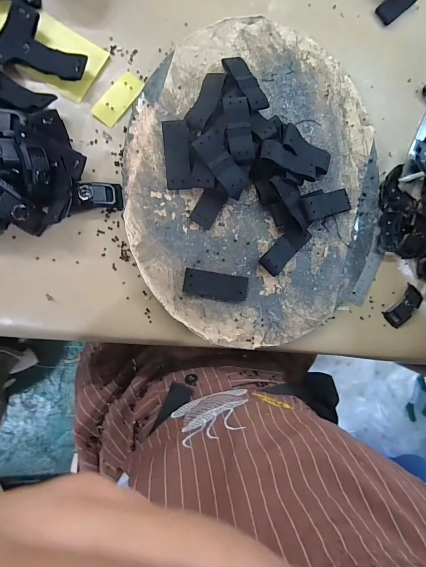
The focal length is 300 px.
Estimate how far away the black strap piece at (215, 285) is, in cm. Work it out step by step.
Edge pixels: (183, 281), (247, 291)
Physical size ≈ 6.8 cm
Apparent size = √((247 − 183)² + (291 − 281)²) = 65 px
Depth = focal length × physical size ÷ apparent size = 300 × 6.8 ÷ 65 = 31.4 cm
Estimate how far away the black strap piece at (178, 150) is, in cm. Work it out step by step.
Edge pixels: (174, 120), (180, 189)
Physical size ≈ 7.2 cm
Apparent size = √((180 − 174)² + (189 − 120)²) = 69 px
Depth = focal length × physical size ÷ apparent size = 300 × 7.2 ÷ 69 = 31.3 cm
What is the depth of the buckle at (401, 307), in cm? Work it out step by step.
Edge pixels: (418, 290), (388, 323)
Physical size ≈ 5.4 cm
Apparent size = √((418 − 388)² + (323 − 290)²) = 45 px
Depth = focal length × physical size ÷ apparent size = 300 × 5.4 ÷ 45 = 36.0 cm
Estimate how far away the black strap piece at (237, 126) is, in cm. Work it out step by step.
Edge pixels: (234, 96), (244, 164)
Physical size ≈ 7.0 cm
Apparent size = √((244 − 234)² + (164 − 96)²) = 69 px
Depth = focal length × physical size ÷ apparent size = 300 × 7.0 ÷ 69 = 30.4 cm
